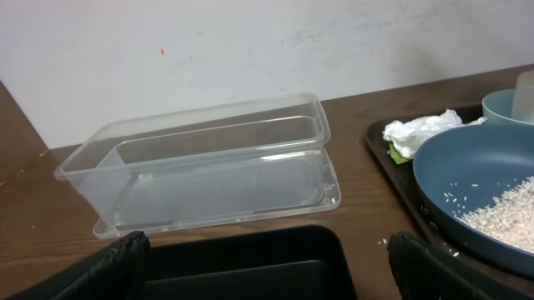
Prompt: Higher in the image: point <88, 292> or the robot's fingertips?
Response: the robot's fingertips

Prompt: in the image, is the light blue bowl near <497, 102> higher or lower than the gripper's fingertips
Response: higher

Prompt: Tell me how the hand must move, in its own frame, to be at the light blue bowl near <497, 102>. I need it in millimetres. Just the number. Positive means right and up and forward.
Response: 324, -34, 301

